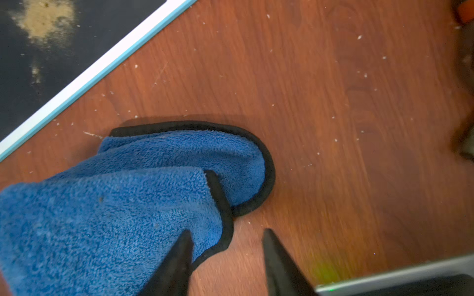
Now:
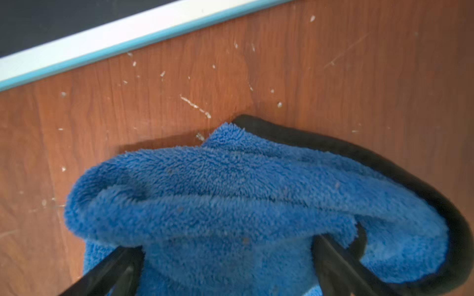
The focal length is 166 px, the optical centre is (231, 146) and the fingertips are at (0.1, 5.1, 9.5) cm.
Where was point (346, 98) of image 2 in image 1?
[171, 98]
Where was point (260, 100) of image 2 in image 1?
[124, 118]
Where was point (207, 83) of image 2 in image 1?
[95, 120]
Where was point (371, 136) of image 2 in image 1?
[196, 114]
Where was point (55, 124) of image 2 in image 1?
[28, 170]
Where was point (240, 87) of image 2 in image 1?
[112, 115]
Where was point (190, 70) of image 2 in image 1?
[84, 116]
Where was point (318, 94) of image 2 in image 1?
[155, 102]
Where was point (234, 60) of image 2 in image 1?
[105, 103]
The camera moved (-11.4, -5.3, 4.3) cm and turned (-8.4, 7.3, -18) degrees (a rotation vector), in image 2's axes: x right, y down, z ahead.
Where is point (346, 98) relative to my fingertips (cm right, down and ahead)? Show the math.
Same point in image 1: (171, 98)
Lens distortion: small
Without the rotation = (171, 98) rotated by (8.4, -7.3, 18) degrees = (166, 45)
Parallax in x = 166 − 346 = -180 px
Pixels from centre = 166 − 231 = -65 px
Depth = (focal length × move right − pixels from centre × move ahead) ÷ parallax = (166 × (-11.4) − (-65) × 4.3) ÷ (-180) = (-1892.4 − (-279.5)) ÷ (-180) = -1612.9 ÷ (-180) = 9.0 cm
Right of the camera = (x − centre x) × depth ÷ focal length = (346 − 231) × 9.0 ÷ 166 = 6.2 cm
Down from the camera = (y − centre y) × depth ÷ focal length = (98 − 146) × 9.0 ÷ 166 = -2.6 cm
Offset = (right, down, depth) − fingertips = (6.2, -2.6, 9.0) − (0.1, 5.1, 9.5) = (6.1, -7.7, -0.5) cm
Between the fingers? no
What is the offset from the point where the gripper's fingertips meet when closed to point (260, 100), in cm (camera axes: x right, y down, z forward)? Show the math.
Same point in image 1: (124, 118)
Lens distortion: small
Without the rotation = (124, 118) rotated by (8.4, -7.3, 18) degrees = (105, 47)
Parallax in x = 105 − 260 = -155 px
Pixels from centre = 105 − 231 = -126 px
Depth = (focal length × move right − pixels from centre × move ahead) ÷ parallax = (166 × (-11.4) − (-126) × 4.3) ÷ (-155) = (-1892.4 − (-541.8)) ÷ (-155) = -1350.6 ÷ (-155) = 8.7 cm
Right of the camera = (x − centre x) × depth ÷ focal length = (260 − 231) × 8.7 ÷ 166 = 1.5 cm
Down from the camera = (y − centre y) × depth ÷ focal length = (100 − 146) × 8.7 ÷ 166 = -2.4 cm
Offset = (right, down, depth) − fingertips = (1.5, -2.4, 8.7) − (0.1, 5.1, 9.5) = (1.4, -7.5, -0.8) cm
Between the fingers? no
